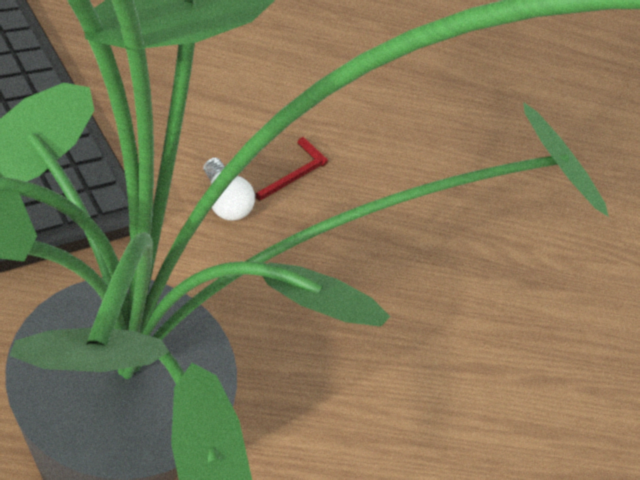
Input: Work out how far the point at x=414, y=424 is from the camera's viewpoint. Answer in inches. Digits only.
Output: 17.2
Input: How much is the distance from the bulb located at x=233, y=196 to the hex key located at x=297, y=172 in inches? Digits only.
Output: 2.6
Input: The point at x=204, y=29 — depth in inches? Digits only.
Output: 7.1
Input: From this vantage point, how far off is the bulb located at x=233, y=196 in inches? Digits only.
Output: 18.3
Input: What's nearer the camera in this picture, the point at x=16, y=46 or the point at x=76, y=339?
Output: point at x=76, y=339
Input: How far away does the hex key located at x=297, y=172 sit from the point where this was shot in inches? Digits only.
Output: 20.3
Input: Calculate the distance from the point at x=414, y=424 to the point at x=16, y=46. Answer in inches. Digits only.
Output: 12.8
